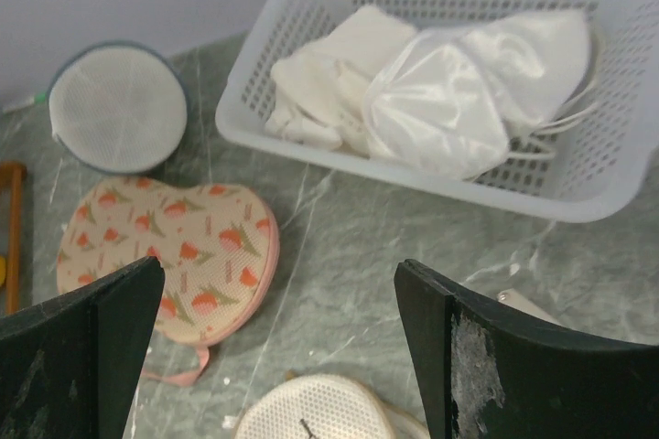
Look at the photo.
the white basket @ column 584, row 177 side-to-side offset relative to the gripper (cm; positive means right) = +22.3
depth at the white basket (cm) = 29.5
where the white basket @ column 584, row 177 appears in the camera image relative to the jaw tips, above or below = above
